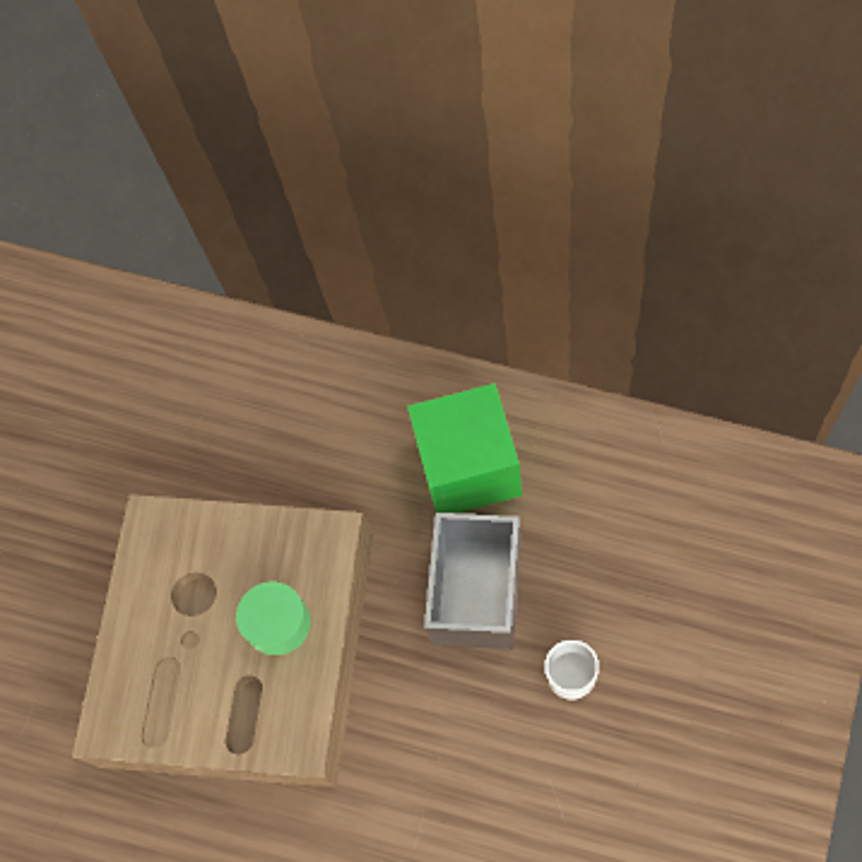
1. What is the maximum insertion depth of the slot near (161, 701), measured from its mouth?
0.4 cm
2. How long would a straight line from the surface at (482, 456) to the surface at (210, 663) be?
21.2 cm
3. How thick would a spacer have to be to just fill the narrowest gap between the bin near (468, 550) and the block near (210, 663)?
4.7 cm
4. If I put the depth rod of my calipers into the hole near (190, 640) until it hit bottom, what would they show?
0.4 cm
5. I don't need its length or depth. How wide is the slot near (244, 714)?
1.7 cm
